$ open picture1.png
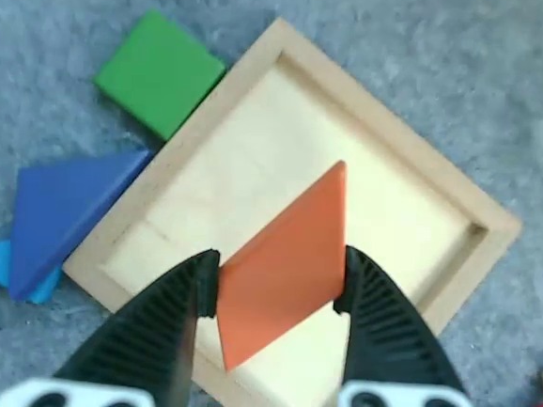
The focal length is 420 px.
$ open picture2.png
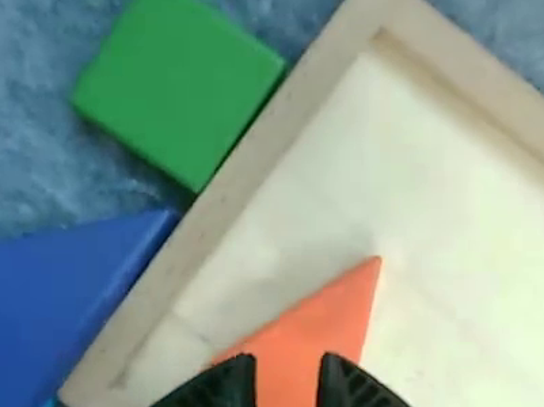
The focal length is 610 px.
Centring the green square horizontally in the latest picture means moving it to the right.
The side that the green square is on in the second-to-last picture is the left.
